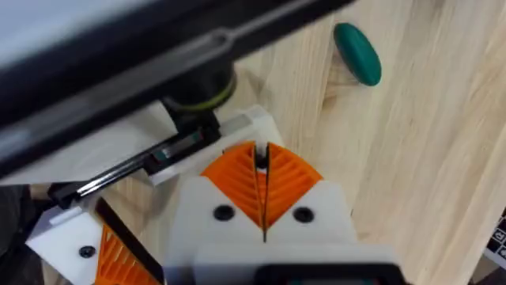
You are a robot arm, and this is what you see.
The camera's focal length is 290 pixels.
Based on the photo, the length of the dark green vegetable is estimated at 9.1 cm.
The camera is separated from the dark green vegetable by 34.7 cm.
